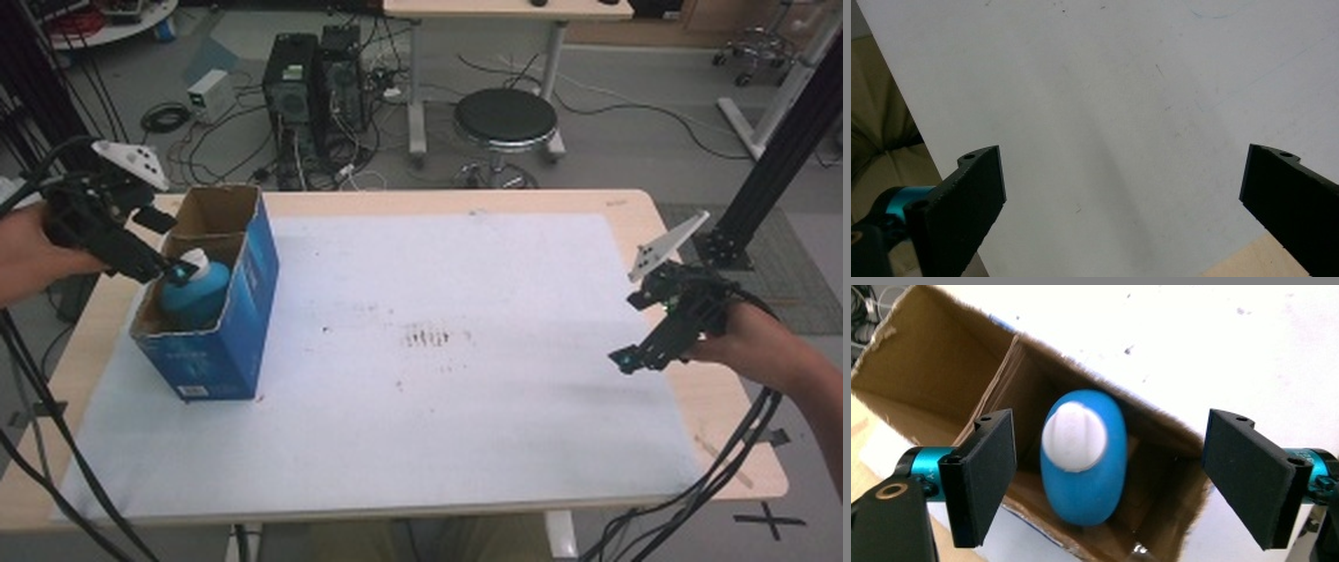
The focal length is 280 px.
Prompt: Would you say pixel [1335, 403] or the blue cardboard box located at [923, 350] is farther from the camera?
Response: Of the two, pixel [1335, 403] and the blue cardboard box located at [923, 350], the farther is pixel [1335, 403].

Prompt: Estimate the camera's range to pixel [1274, 493]. Report lengths in mm.
Response: In camera coordinates, pixel [1274, 493] has a depth of 71 mm.

Prompt: Which sits closer to the camera, pixel [1136, 493] or pixel [856, 322], in this frame?
Response: Looking at pixel [1136, 493] and pixel [856, 322], what sits nearer the lens is pixel [1136, 493].

